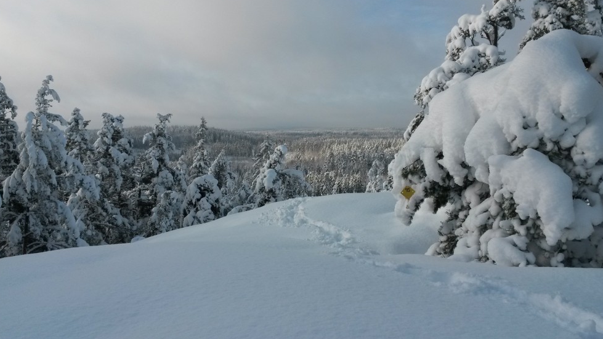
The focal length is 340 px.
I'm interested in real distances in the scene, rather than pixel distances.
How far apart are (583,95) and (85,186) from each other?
1882 centimetres

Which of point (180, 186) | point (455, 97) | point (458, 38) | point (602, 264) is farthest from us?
point (180, 186)

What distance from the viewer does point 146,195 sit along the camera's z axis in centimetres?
2379

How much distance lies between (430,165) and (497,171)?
1.25 metres

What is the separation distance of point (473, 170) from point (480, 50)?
631 cm

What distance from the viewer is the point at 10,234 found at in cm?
1375

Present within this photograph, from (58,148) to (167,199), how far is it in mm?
8895

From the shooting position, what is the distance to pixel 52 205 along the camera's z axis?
14603 millimetres

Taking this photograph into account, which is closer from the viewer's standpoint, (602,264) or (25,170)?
(602,264)

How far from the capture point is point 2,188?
49.0ft

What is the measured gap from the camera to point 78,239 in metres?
15.4

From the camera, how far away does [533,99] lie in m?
5.67

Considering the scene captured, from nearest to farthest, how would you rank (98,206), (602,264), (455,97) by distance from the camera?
(602,264)
(455,97)
(98,206)

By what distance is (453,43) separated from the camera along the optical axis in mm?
12333

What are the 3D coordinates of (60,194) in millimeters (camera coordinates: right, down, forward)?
(-12488, 1313, 17237)

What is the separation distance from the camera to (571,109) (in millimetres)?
5350

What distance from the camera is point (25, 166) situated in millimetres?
13508

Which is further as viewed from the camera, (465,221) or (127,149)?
(127,149)

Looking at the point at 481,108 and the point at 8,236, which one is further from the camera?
the point at 8,236

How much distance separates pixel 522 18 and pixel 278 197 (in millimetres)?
18465

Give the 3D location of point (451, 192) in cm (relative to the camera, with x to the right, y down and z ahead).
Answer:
(308, 47, 696)

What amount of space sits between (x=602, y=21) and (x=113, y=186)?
84.4 ft

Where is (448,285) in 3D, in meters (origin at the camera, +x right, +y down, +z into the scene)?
(1.91, 1.51, 4.41)
